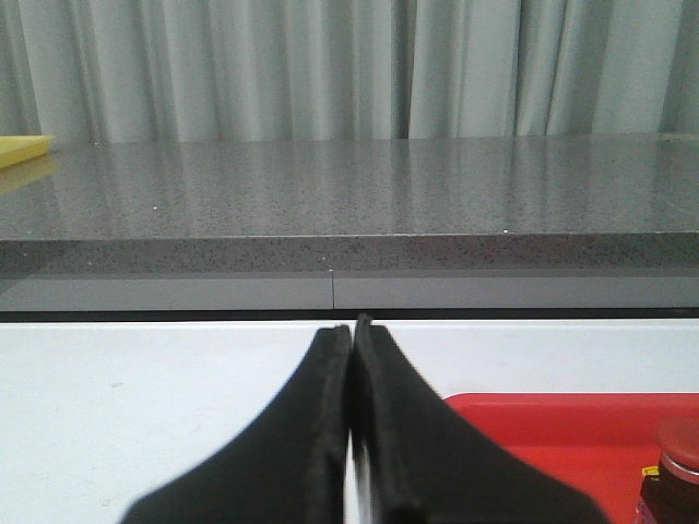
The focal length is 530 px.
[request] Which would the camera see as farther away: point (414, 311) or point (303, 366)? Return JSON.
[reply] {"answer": "point (414, 311)"}
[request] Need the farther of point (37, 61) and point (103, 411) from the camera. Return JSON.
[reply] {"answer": "point (37, 61)"}
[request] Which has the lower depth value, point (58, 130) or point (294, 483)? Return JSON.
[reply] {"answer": "point (294, 483)"}
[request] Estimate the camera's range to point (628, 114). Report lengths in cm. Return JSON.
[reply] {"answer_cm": 113.2}
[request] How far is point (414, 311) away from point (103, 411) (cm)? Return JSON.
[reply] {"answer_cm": 31.3}
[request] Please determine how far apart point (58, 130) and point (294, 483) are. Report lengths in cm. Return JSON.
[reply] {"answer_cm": 129.2}
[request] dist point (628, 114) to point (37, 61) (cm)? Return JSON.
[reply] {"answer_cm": 122.9}
